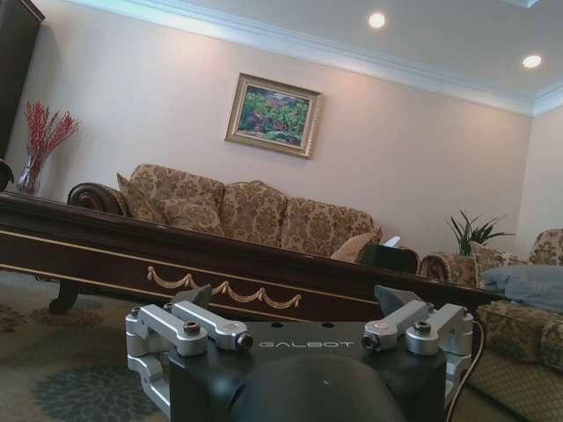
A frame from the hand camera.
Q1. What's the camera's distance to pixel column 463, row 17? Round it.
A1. 2.6 metres.

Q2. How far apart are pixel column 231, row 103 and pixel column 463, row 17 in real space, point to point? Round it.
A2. 2.0 metres.

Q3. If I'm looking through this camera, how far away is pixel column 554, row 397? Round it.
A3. 1.2 metres.

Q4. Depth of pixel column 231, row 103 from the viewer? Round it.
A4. 3.1 metres.

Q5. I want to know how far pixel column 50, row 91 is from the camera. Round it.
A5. 3.0 metres.

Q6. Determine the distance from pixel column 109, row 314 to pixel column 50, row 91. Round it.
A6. 2.3 metres.

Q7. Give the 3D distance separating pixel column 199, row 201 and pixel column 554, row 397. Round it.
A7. 2.3 metres.

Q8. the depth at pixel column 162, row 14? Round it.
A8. 3.1 metres.

